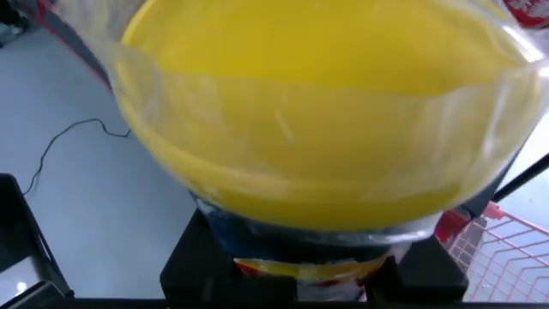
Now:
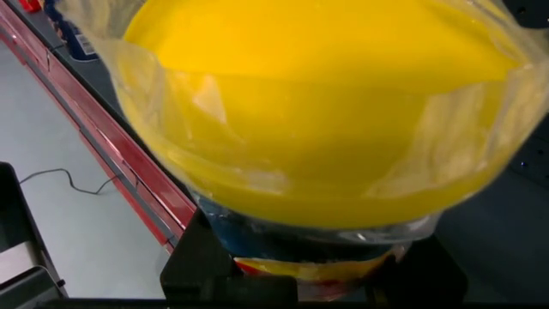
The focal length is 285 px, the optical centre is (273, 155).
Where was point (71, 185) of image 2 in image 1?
[104, 130]
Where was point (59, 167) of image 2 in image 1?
[93, 117]
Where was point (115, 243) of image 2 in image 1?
[145, 174]
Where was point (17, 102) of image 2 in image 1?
[51, 67]
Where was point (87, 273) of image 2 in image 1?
[124, 197]
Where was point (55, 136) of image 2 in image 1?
[86, 93]
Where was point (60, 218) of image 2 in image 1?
[98, 157]
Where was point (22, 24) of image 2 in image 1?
out of view
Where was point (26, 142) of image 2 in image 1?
[63, 100]
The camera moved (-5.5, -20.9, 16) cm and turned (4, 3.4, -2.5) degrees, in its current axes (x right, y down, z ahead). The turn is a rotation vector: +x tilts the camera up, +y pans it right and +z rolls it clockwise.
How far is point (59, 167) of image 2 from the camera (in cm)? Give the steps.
In image 1: (93, 117)
Lens distortion: small
With the camera's turn undone = (93, 117) rotated by (-4, -3.4, 2.5) degrees = (71, 128)
Shift in y = 128 - 167 = -39 px
Pixels from centre = 128 - 155 = -27 px
Depth = (focal length * move down - pixels from centre * move ahead) / shift = (285 * (-20.9) - (-27) * 16) / (-39) = (-5956.5 - (-432)) / (-39) = -5524.5 / (-39) = 141.7 cm
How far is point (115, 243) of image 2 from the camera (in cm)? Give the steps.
In image 1: (145, 174)
Lens distortion: small
With the camera's turn undone = (145, 174) rotated by (-4, -3.4, 2.5) degrees = (122, 189)
Shift in y = 189 - 243 = -54 px
Pixels from centre = 189 - 155 = 34 px
Depth = (focal length * move down - pixels from centre * move ahead) / shift = (285 * (-20.9) - 34 * 16) / (-54) = (-5956.5 - 544) / (-54) = -6500.5 / (-54) = 120.4 cm
